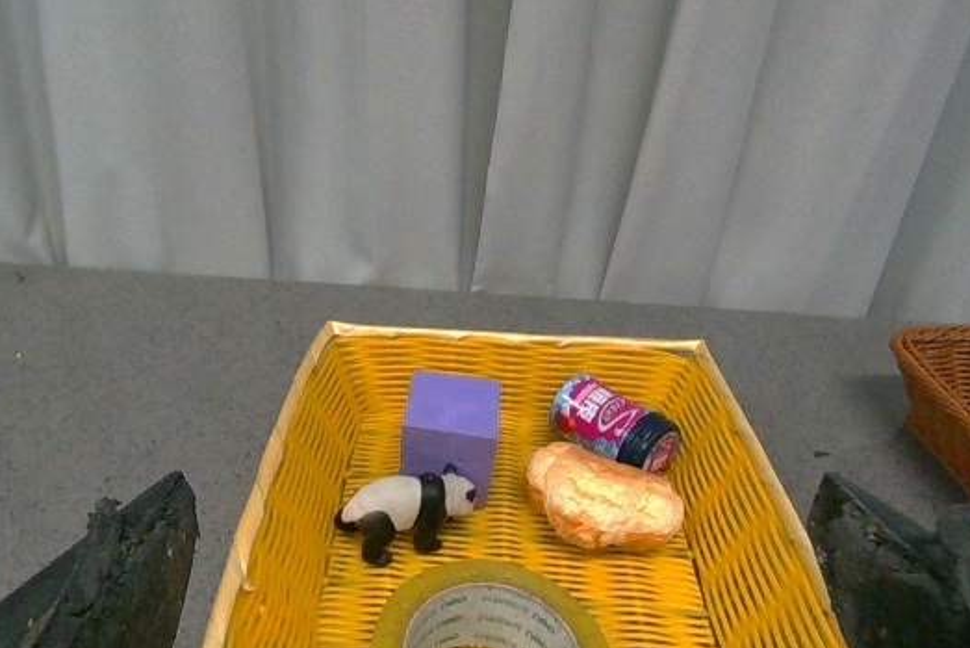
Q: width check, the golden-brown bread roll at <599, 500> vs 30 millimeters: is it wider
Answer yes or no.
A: yes
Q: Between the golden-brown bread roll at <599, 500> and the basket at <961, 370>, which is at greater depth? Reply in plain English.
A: As for the golden-brown bread roll at <599, 500> and the basket at <961, 370>, the farther away is the basket.
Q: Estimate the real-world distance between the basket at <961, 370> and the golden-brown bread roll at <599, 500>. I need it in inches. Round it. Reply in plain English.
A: Measured point to point, the basket at <961, 370> and the golden-brown bread roll at <599, 500> are 15 inches apart.
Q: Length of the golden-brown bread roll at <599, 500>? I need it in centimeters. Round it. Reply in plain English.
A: Measured end to end, the golden-brown bread roll at <599, 500> is approximately 9 centimeters.
